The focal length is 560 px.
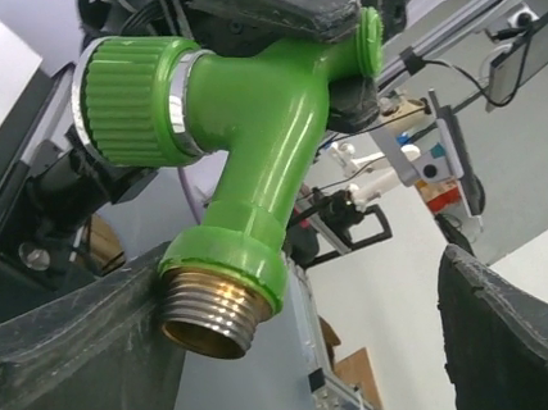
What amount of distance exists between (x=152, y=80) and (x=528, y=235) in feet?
9.313

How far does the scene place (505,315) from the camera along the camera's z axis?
0.090m

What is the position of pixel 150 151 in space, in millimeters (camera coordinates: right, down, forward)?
(-33, -15, 155)

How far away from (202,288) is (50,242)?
479 millimetres

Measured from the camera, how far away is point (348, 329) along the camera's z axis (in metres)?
2.916

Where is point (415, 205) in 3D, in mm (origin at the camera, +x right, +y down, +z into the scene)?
(807, 3, 3115)

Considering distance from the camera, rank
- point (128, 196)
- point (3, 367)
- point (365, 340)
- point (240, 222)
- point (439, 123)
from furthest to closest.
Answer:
point (365, 340) > point (439, 123) > point (128, 196) > point (240, 222) > point (3, 367)

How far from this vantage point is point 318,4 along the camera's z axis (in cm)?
14.4

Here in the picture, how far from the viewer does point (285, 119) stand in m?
0.137

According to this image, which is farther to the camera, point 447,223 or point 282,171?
point 447,223

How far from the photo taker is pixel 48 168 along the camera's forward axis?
567 millimetres

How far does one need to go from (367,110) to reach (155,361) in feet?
0.288

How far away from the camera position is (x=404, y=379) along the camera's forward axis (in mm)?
2576

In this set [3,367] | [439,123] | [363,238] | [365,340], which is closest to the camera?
[3,367]

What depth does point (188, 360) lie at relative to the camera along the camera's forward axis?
636mm

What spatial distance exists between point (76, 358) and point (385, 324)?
2.838 m

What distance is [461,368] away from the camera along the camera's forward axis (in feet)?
0.375

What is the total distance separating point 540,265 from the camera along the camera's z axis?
96.02 inches

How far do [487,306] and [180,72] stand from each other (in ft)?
0.320

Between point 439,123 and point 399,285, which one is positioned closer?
point 439,123

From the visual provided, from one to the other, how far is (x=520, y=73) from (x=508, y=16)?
201 mm

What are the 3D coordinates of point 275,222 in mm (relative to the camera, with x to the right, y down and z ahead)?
(1, 4, 124)

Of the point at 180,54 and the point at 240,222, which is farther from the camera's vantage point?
the point at 180,54
